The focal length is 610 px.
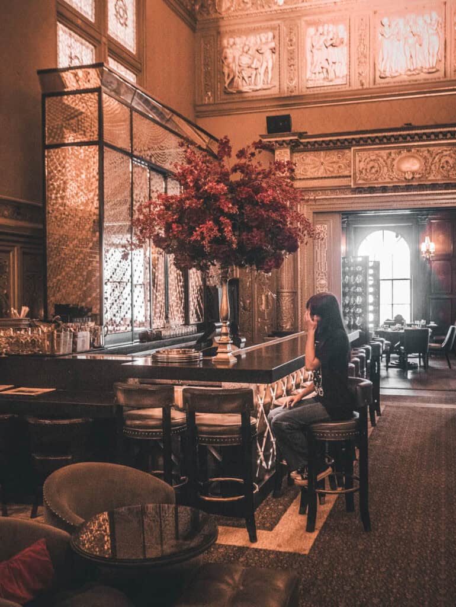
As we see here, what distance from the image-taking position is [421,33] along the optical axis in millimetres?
10336

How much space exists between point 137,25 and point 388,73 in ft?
14.1

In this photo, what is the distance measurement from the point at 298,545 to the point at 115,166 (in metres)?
4.75

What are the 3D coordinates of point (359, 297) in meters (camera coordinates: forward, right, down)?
(11.46, 2.46, -0.11)

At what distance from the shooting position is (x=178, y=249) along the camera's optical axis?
4512 mm

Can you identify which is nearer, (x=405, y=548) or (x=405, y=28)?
(x=405, y=548)

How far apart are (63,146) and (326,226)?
5.43 m

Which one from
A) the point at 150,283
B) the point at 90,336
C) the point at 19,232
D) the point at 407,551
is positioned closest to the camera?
the point at 407,551

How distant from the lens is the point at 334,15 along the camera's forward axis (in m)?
10.7

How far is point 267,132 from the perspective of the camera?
10695 mm

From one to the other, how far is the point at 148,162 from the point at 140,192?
44 cm

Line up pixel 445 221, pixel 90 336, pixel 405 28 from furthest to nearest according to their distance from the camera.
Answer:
pixel 445 221
pixel 405 28
pixel 90 336

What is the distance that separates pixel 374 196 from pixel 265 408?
257 inches

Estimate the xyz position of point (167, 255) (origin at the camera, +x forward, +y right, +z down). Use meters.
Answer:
(8.69, -0.86, -0.68)

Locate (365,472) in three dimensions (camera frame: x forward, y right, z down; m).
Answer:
(3.98, 0.89, 1.10)

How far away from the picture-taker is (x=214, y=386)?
4.34 meters

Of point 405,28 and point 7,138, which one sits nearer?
point 7,138

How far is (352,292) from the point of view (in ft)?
37.7

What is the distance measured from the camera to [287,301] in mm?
10703

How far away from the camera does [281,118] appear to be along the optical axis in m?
10.5

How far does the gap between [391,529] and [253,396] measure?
124cm

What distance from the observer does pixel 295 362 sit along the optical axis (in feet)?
14.7
